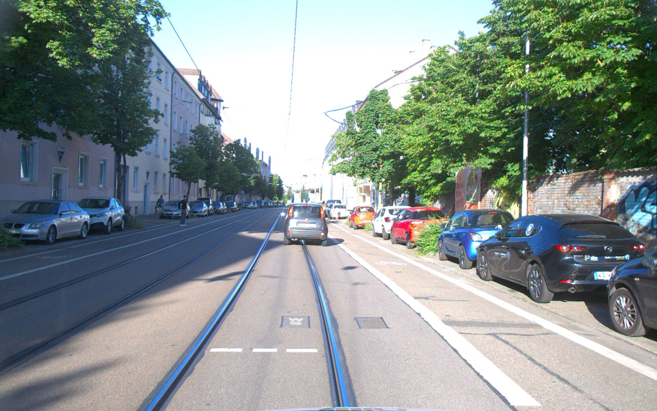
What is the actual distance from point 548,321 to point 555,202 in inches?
409

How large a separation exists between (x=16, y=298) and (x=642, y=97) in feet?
55.9

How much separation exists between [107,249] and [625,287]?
1489cm

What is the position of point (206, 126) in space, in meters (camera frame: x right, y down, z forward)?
(-14.54, -8.21, 62.90)

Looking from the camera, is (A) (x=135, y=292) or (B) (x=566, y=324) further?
(A) (x=135, y=292)

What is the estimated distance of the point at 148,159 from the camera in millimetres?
46165

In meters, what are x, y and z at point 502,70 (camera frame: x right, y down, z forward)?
(4.95, -3.70, 16.25)

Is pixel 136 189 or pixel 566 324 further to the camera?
pixel 136 189

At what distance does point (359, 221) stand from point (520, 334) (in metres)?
29.2

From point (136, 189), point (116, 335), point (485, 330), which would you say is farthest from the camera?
point (136, 189)

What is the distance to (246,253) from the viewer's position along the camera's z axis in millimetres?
16139

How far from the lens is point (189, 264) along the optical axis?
13.1 meters

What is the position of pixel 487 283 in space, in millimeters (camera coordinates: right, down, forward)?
(3235, 1631, 11627)

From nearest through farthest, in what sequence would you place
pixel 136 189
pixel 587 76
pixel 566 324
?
pixel 566 324 < pixel 587 76 < pixel 136 189

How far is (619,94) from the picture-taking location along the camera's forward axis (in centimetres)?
1584

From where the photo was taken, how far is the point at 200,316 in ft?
24.3

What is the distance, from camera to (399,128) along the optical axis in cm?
3340

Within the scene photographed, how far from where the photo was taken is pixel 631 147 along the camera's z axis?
568 inches

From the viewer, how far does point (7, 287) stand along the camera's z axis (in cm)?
944

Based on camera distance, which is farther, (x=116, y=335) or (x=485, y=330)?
(x=485, y=330)

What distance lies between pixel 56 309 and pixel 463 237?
32.6ft

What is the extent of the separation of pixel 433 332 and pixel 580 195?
35.9 ft

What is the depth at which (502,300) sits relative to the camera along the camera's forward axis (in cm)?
941
